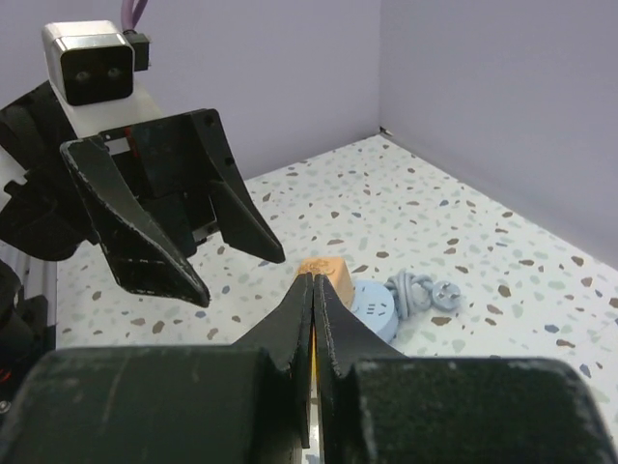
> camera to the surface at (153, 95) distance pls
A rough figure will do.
66 cm
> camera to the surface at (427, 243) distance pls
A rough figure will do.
59 cm
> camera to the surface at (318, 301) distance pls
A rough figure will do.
11 cm
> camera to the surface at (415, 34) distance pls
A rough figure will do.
72 cm
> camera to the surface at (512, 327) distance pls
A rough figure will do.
46 cm
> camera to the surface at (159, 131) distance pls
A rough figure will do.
25 cm
